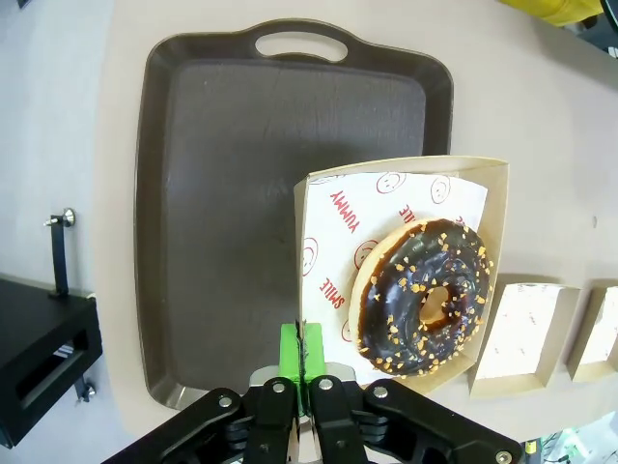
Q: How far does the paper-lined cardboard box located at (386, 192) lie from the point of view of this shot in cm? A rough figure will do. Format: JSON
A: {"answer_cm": 15}
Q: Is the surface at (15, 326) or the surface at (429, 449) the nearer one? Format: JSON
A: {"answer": "surface at (429, 449)"}
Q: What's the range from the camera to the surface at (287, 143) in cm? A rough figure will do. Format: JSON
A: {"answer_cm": 32}
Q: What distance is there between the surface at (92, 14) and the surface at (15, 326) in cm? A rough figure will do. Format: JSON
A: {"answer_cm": 120}
